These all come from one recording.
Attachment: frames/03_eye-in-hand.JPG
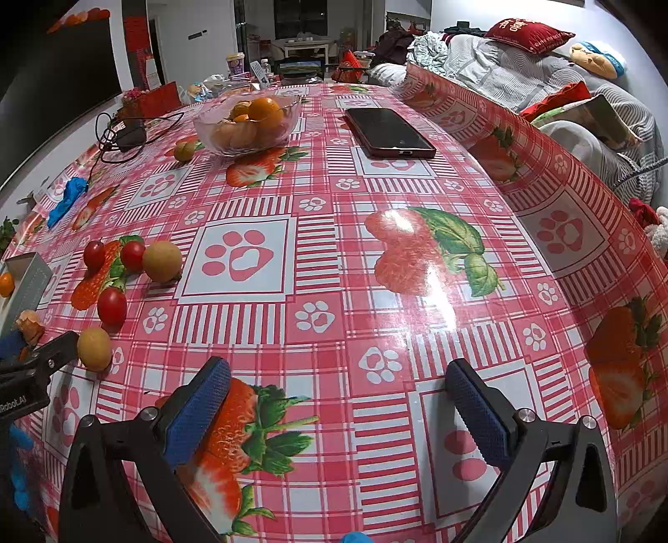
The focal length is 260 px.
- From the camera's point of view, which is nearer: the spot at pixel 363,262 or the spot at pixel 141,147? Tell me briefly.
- The spot at pixel 363,262 is the nearer one.
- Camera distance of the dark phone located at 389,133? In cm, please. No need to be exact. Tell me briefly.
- Approximately 25 centimeters.
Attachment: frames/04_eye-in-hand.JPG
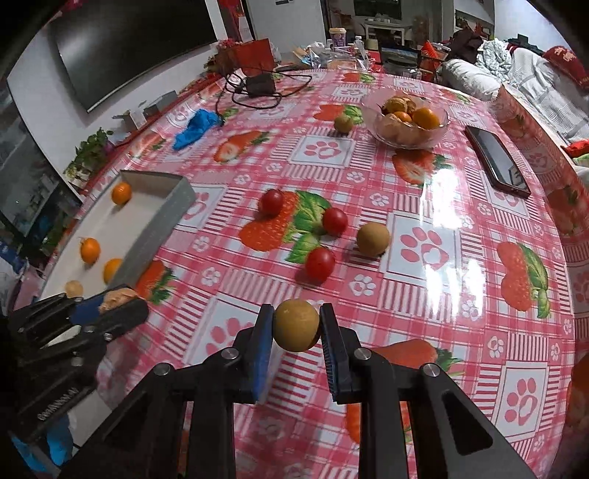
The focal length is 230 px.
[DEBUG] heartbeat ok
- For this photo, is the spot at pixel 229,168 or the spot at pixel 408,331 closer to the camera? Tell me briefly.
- The spot at pixel 408,331.
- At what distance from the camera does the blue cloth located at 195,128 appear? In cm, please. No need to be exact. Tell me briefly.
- Its depth is about 36 centimeters.
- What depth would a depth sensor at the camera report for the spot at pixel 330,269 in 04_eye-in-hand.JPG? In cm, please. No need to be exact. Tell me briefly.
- Depth: 16 centimeters.
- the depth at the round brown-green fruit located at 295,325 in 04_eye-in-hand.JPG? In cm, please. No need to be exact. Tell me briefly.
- The round brown-green fruit located at 295,325 in 04_eye-in-hand.JPG sits about 10 centimeters away.
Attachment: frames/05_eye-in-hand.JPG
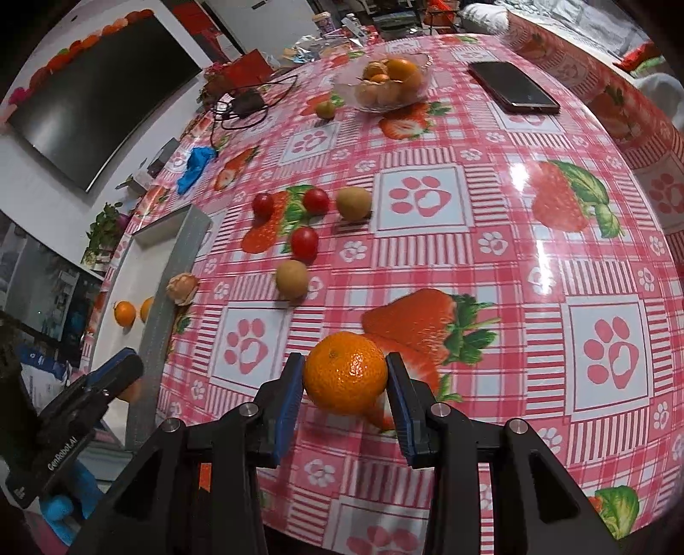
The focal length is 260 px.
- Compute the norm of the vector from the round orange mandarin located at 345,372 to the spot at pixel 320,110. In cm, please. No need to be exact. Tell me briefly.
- That's roughly 32 centimeters.
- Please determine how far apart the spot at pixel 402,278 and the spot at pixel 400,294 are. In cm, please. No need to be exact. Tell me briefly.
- About 1 centimeter, straight-line.
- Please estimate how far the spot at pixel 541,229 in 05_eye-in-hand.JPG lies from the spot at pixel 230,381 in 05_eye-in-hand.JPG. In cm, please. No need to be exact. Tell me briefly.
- About 25 centimeters apart.
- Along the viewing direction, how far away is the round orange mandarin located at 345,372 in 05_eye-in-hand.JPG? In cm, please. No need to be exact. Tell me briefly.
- It's about 10 centimeters away.
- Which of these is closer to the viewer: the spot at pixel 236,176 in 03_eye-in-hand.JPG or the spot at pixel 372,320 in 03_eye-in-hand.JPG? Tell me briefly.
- The spot at pixel 372,320 in 03_eye-in-hand.JPG is closer.
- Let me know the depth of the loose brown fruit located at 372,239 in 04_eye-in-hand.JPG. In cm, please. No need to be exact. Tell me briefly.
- Approximately 16 centimeters.
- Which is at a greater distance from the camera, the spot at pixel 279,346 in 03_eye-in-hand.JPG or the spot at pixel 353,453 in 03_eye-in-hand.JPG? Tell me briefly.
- The spot at pixel 279,346 in 03_eye-in-hand.JPG is farther.
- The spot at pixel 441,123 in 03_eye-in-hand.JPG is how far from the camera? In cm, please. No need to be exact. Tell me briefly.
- About 30 centimeters.
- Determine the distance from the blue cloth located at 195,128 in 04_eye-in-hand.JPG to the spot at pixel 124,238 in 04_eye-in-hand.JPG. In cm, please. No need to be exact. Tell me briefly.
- ~25 centimeters
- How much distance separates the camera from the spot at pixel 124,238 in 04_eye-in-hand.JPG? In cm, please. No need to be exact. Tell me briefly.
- It's 24 centimeters away.
